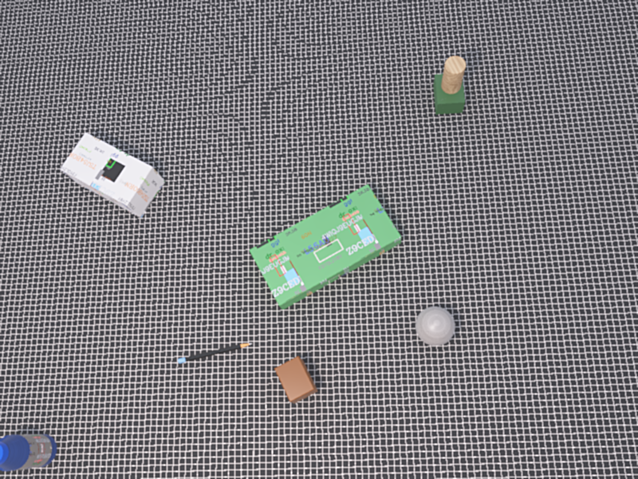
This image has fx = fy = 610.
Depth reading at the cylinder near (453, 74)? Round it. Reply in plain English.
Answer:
Roughly 37 inches.
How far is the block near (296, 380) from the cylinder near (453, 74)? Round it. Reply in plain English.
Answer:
Just about 20 inches.
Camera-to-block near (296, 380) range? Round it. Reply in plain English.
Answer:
34 inches or so.
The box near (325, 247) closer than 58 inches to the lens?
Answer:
yes
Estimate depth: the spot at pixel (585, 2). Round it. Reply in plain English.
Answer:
41 inches, roughly.
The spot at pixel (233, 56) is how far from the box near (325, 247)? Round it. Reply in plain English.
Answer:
Straight line: 16 inches.
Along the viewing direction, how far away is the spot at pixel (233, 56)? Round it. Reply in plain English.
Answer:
43 inches from the camera.
